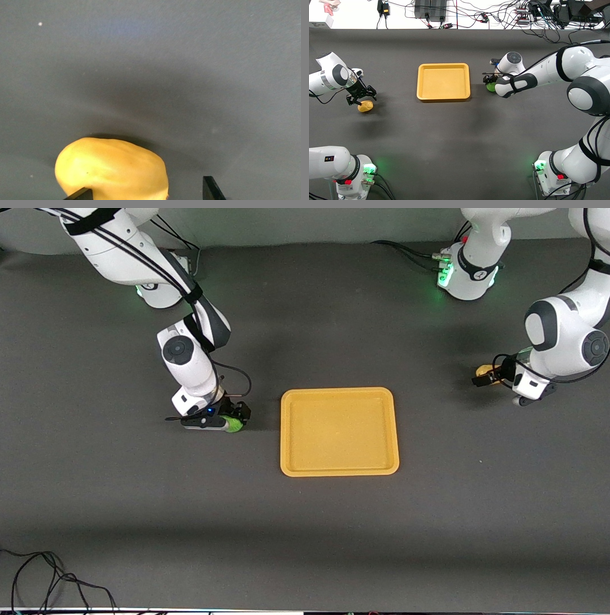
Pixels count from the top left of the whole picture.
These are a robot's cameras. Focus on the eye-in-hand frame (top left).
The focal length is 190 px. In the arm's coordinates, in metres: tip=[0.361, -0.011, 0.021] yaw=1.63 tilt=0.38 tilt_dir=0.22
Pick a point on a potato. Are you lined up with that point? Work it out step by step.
Potato: at (112, 178)
Going straight down, the gripper lands at: (147, 189)
Error right in the picture ~ -0.023 m
Error up in the picture ~ 0.030 m
Picture right, in the arm's axes = (cos(yaw), sin(yaw)) = (cos(1.63), sin(1.63)) = (-0.059, 0.998)
Picture up, in the arm's axes = (-sin(yaw), cos(yaw)) = (-0.998, -0.059)
Move = error right * picture right + error up * picture up = -0.023 * (-0.059, 0.998) + 0.030 * (-0.998, -0.059) = (-0.029, -0.025) m
Goal = tip + move = (0.361, -0.011) + (-0.029, -0.025) = (0.332, -0.036) m
Length of the move = sqrt((-0.029)**2 + (-0.025)**2) = 0.038 m
Lined up (within 0.02 m)? 0.038 >= 0.02, so no
